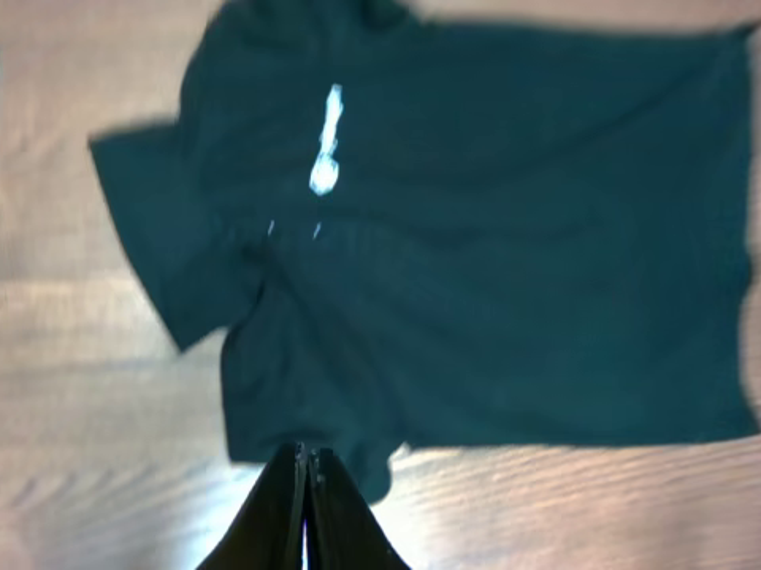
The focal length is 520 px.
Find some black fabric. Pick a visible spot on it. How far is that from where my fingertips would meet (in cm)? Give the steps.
Where the fingertips would meet: pixel (304, 468), depth ≈ 9.5 cm
Black fabric: pixel (478, 301), depth ≈ 47.4 cm
Forward = object depth - fingertip depth = 47.4 - 9.5 = 37.9 cm
Right of the fingertips ≈ 15.6 cm
Down from the fingertips ≈ -2.0 cm
Distance = sqrt(forward^2 + right^2 + down^2) = sqrt(37.9^2 + 15.6^2 + (-2.0)^2) = 41.0 cm
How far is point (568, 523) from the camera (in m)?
0.481
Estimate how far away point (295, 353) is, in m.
0.437
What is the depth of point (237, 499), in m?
0.441
